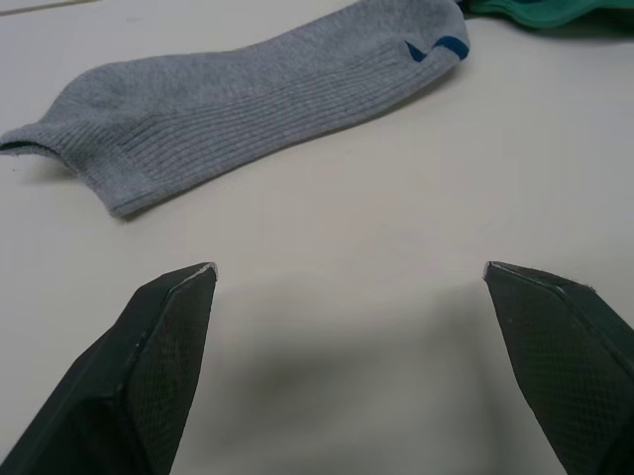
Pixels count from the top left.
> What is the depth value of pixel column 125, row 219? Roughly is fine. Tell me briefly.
The camera is 161mm from pixel column 125, row 219.
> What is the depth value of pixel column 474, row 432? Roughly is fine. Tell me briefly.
The camera is 96mm from pixel column 474, row 432.
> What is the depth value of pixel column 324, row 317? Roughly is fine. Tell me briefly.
The camera is 122mm from pixel column 324, row 317.
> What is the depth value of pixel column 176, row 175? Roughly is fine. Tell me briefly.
The camera is 152mm from pixel column 176, row 175.
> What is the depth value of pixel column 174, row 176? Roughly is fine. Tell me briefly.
The camera is 151mm from pixel column 174, row 176.
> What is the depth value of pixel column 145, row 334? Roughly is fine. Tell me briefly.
The camera is 63mm from pixel column 145, row 334.
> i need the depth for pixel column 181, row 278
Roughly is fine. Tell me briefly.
Pixel column 181, row 278 sits about 85mm away.
